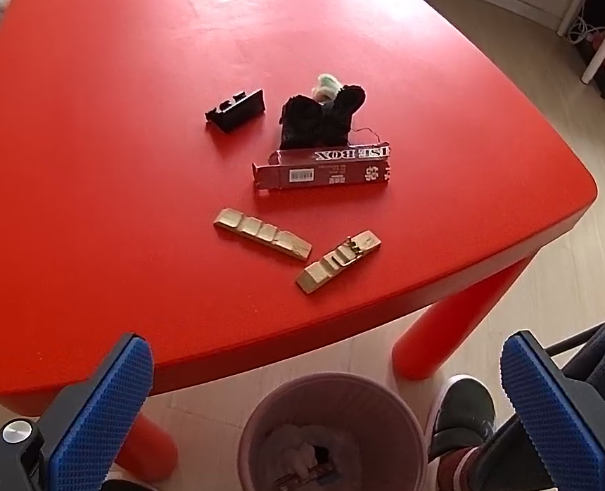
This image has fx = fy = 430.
The nearer to the camera, of the spot at column 250, row 200 and the spot at column 180, row 43, is the spot at column 250, row 200.
Measured from the camera, the spot at column 458, row 123 is 34.8 cm away.
Judging by eye, the spot at column 198, row 432 is 61.0 cm from the camera.
The estimated distance from the spot at column 198, row 432 to the spot at column 73, row 27 is 57.1 cm.
Relative to the camera, the spot at column 73, row 27 sits at a depth of 36.1 cm.
In camera coordinates, the spot at column 516, row 131 has a depth of 35.9 cm.
Judging by eye, the spot at column 366, row 80 is 36.3 cm from the camera.
